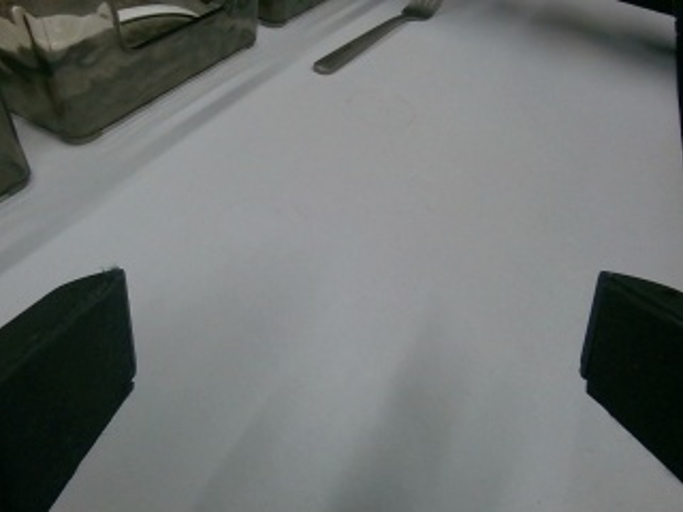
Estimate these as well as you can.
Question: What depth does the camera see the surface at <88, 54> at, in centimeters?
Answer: 18.7 centimeters.

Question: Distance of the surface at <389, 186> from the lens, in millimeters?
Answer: 225 millimeters.

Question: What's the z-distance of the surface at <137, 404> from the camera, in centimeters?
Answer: 13.6 centimeters.

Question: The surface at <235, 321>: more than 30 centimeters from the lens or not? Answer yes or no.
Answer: No.

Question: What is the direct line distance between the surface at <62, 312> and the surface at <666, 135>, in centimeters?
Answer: 35.9 centimeters.

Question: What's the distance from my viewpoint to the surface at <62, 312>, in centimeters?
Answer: 6.7 centimeters.

